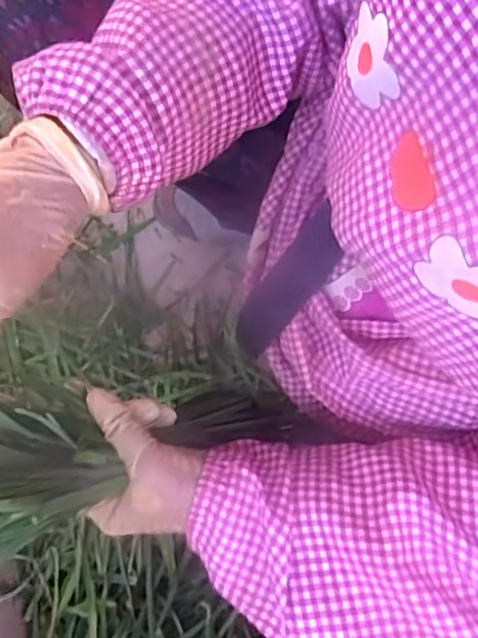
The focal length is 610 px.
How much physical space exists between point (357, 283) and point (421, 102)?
0.160 meters

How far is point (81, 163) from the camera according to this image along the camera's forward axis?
0.858ft

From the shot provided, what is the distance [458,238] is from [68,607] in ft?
1.891

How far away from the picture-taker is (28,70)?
274 millimetres

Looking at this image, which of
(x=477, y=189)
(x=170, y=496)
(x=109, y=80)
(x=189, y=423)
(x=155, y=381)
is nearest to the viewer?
(x=477, y=189)

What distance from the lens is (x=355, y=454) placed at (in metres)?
0.398

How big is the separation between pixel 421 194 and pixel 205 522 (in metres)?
0.229

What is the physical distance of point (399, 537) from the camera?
1.149 feet

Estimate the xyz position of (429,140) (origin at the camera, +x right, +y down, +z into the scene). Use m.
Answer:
(0.074, -0.070, 0.233)

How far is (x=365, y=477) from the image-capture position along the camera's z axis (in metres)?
0.375

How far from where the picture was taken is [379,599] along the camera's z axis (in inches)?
13.76

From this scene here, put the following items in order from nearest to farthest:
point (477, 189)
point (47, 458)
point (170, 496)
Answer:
1. point (477, 189)
2. point (47, 458)
3. point (170, 496)

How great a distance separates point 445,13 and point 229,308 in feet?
1.837

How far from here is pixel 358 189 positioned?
0.282 meters

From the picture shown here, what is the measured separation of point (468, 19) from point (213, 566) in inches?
12.41

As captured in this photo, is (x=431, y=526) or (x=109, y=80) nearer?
(x=109, y=80)

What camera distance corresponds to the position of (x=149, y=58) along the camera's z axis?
271 mm

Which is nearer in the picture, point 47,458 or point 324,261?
point 47,458

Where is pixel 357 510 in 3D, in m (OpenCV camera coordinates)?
(0.064, 0.102, 0.360)

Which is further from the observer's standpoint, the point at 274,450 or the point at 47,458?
the point at 274,450

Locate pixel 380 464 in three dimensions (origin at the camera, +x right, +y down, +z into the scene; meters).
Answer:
(0.083, 0.083, 0.382)

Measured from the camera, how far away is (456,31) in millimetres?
194

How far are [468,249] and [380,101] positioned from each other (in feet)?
0.266
